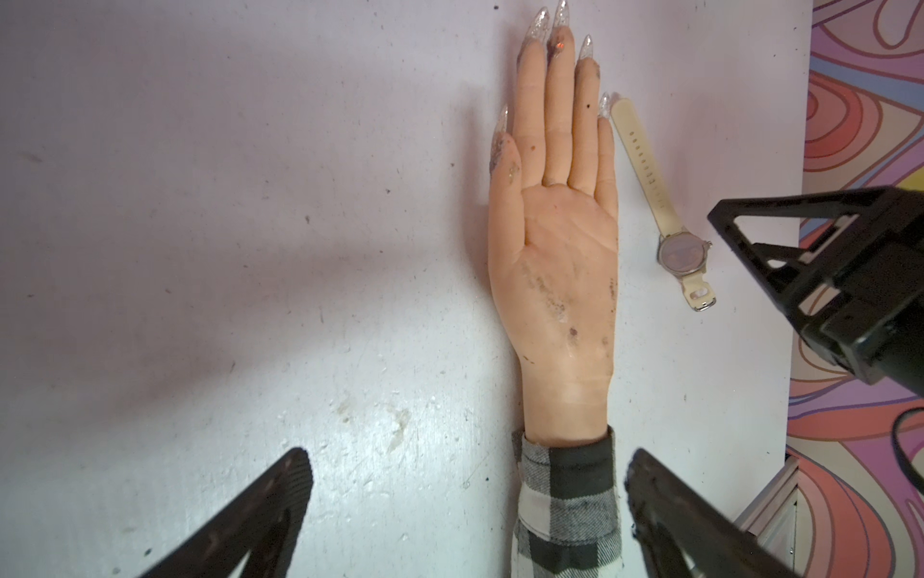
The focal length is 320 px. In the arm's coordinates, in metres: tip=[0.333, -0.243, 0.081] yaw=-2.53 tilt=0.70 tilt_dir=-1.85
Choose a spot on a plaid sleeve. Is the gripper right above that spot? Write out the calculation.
Plaid sleeve: at (566, 532)
Going straight down, the gripper lands at: (385, 395)
Gap right in the picture ~ 0.076 m
Gap up in the picture ~ -0.068 m
Picture right, in the arm's axes = (cos(yaw), sin(yaw)) = (cos(-2.53), sin(-2.53)) = (-0.819, -0.574)
Picture up, in the arm's axes = (-sin(yaw), cos(yaw)) = (0.574, -0.819)
Move = gap right * picture right + gap up * picture up = 0.076 * (-0.819, -0.574) + (-0.068) * (0.574, -0.819) = (-0.101, 0.012) m
New position = tip + move = (0.333, -0.243) + (-0.101, 0.012) = (0.232, -0.231) m
Distance to move = sqrt((-0.101)**2 + 0.012**2) = 0.102 m
Lined up (within 0.02 m)? 0.102 >= 0.02, so no
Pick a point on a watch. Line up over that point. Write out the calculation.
Watch: at (681, 247)
Going straight down, the gripper lands at: (385, 395)
Gap right in the picture ~ 0.253 m
Gap up in the picture ~ 0.069 m
Picture right, in the arm's axes = (cos(yaw), sin(yaw)) = (cos(-2.53), sin(-2.53)) = (-0.819, -0.574)
Picture up, in the arm's axes = (-sin(yaw), cos(yaw)) = (0.574, -0.819)
Move = gap right * picture right + gap up * picture up = 0.253 * (-0.819, -0.574) + 0.069 * (0.574, -0.819) = (-0.168, -0.202) m
New position = tip + move = (0.333, -0.243) + (-0.168, -0.202) = (0.165, -0.445) m
Distance to move = sqrt((-0.168)**2 + (-0.202)**2) = 0.263 m
Lined up before moving (within 0.02 m)? 0.263 >= 0.02, so no
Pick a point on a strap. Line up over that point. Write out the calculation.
Strap: at (623, 115)
Going straight down, the gripper lands at: (385, 395)
Gap right in the picture ~ 0.174 m
Gap up in the picture ~ 0.155 m
Picture right, in the arm's axes = (cos(yaw), sin(yaw)) = (cos(-2.53), sin(-2.53)) = (-0.819, -0.574)
Picture up, in the arm's axes = (-sin(yaw), cos(yaw)) = (0.574, -0.819)
Move = gap right * picture right + gap up * picture up = 0.174 * (-0.819, -0.574) + 0.155 * (0.574, -0.819) = (-0.054, -0.227) m
New position = tip + move = (0.333, -0.243) + (-0.054, -0.227) = (0.279, -0.470) m
Distance to move = sqrt((-0.054)**2 + (-0.227)**2) = 0.233 m
Lined up before moving (within 0.02 m)? 0.233 >= 0.02, so no
